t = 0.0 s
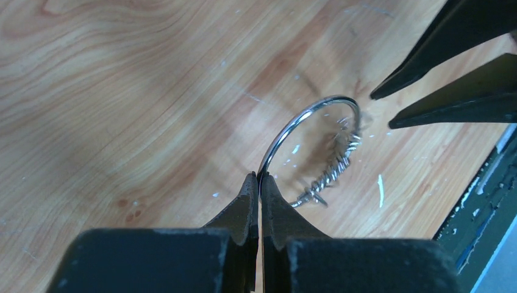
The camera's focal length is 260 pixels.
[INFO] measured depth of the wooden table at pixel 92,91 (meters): 0.146
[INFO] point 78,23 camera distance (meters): 0.139
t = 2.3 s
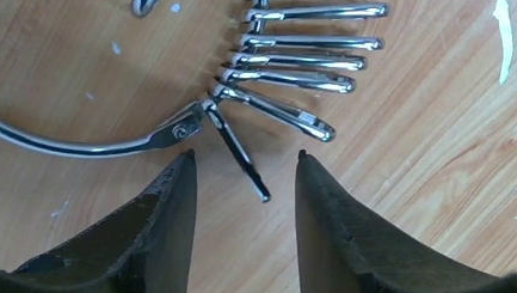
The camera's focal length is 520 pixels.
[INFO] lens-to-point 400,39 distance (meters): 0.149
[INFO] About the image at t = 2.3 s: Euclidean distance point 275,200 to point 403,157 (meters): 0.045
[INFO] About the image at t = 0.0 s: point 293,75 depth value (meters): 0.196
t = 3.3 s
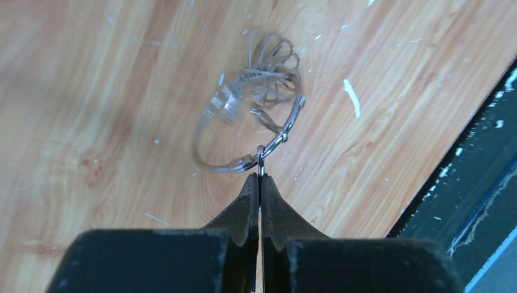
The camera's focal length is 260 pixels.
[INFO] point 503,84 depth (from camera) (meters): 0.229
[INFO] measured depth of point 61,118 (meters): 0.193
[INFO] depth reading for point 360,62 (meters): 0.207
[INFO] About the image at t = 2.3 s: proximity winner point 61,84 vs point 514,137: point 61,84
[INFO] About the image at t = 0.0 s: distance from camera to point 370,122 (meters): 0.234
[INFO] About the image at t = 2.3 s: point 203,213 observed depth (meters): 0.165
